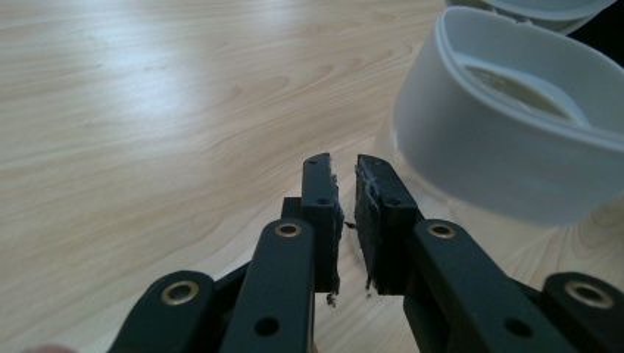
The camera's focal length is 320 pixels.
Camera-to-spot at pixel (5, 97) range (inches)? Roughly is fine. 7 in
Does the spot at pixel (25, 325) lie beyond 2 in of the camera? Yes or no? yes
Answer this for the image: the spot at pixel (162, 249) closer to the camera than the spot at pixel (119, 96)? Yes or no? yes
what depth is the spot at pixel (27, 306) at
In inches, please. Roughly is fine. 5 in
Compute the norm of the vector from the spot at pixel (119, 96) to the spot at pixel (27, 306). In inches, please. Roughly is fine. 5 in
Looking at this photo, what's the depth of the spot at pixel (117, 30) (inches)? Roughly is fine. 10 in
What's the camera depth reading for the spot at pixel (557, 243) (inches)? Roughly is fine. 8 in
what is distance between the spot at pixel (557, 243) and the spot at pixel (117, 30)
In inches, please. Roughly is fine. 14 in
